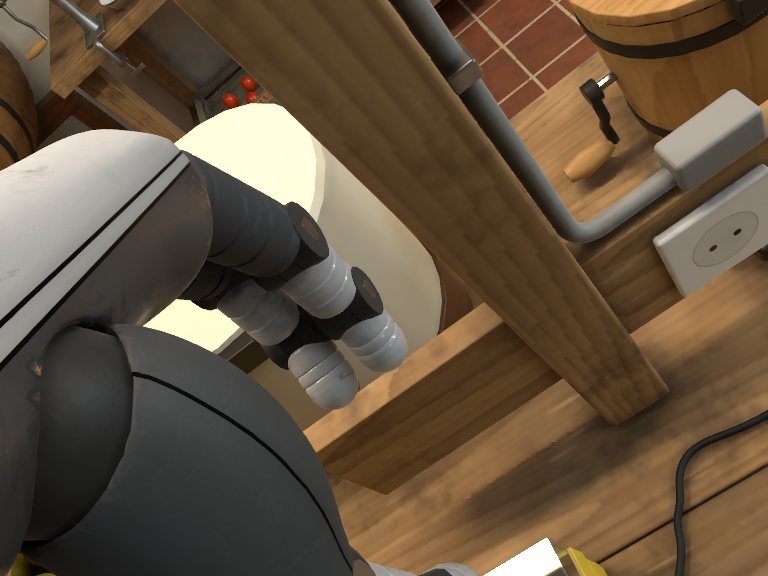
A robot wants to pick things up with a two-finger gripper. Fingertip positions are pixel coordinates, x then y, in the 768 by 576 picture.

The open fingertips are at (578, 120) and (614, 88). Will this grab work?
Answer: Yes

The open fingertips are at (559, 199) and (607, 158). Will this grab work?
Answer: No

